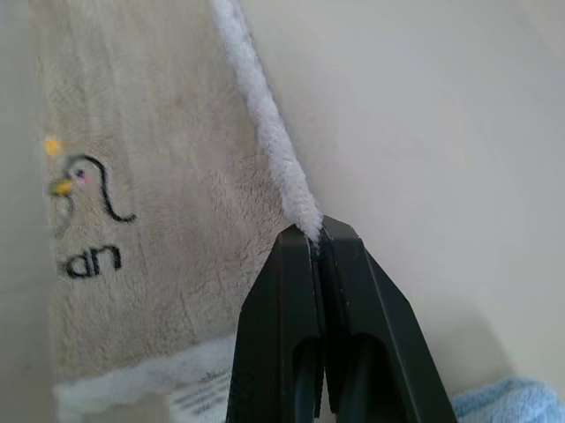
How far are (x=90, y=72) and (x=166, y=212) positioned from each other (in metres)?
0.072

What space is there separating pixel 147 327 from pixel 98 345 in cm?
1.5

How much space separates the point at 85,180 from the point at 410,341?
120mm

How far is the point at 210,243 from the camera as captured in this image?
11.5 cm

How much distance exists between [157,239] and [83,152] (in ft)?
0.156

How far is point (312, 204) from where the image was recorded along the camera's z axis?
92mm

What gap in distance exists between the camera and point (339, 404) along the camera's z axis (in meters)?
0.065

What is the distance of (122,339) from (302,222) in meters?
0.067

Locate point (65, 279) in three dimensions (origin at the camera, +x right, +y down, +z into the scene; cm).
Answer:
(-7.0, 2.3, 11.3)

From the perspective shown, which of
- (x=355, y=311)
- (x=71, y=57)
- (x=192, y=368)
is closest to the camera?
(x=355, y=311)

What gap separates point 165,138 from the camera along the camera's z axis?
0.130 m

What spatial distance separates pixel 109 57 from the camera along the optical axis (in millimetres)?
144

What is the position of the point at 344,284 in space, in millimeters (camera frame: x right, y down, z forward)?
(12, 14, 66)

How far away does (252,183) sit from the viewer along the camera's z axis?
11.8 centimetres

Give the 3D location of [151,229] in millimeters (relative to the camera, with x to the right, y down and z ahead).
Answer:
(-44, 7, 119)

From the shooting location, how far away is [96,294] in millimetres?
110

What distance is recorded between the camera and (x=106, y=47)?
0.479ft

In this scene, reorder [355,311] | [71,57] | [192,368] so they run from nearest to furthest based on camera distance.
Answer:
[355,311] < [192,368] < [71,57]

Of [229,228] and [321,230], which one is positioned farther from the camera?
[229,228]

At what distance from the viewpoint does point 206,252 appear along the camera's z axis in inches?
4.48

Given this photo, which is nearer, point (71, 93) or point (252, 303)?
point (252, 303)

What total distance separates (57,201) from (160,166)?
3.9cm

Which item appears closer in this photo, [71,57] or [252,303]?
[252,303]
